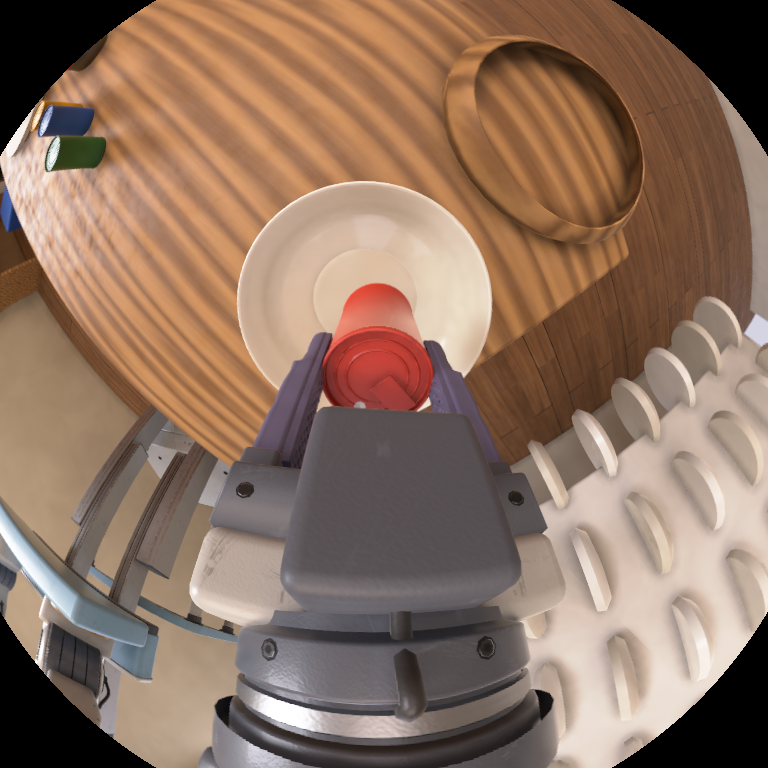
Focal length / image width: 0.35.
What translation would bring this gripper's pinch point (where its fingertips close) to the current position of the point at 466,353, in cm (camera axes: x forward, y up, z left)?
(12.2, 1.1, -9.6)

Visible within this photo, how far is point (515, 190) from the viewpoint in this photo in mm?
202

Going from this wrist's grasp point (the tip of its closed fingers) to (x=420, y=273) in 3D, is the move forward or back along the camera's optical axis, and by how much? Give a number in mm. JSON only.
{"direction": "forward", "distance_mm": 121}

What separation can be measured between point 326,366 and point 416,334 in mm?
49

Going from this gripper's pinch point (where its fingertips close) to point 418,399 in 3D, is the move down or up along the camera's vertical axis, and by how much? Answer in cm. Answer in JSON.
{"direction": "down", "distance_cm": 3.1}

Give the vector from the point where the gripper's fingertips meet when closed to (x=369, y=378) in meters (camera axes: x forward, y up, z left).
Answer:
(-0.029, -0.020, 0.003)

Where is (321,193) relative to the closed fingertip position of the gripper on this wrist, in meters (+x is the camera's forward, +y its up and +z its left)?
(0.020, 0.141, 0.049)

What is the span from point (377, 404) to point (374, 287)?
0.309 ft

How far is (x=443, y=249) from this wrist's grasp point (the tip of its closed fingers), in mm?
163

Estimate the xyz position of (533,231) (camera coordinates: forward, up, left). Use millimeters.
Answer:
(254, 185, -181)

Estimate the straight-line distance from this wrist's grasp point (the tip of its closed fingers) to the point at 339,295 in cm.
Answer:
16.8

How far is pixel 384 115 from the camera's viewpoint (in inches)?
7.48

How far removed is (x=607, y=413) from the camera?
1.396 meters

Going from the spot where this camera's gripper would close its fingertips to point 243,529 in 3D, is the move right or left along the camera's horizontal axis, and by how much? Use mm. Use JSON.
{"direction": "left", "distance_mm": 26}

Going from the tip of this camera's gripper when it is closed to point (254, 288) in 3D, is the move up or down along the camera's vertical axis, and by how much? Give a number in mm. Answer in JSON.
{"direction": "up", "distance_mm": 77}

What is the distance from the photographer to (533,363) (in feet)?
4.166

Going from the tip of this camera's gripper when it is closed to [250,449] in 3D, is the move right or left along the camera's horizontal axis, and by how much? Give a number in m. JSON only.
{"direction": "left", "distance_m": 0.037}

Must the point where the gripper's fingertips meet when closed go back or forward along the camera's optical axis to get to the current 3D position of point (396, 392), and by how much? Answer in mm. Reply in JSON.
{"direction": "back", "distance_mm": 26}

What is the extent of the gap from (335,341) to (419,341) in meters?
0.042

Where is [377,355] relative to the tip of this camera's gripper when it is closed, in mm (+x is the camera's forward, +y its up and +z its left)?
(-36, -9, -1)
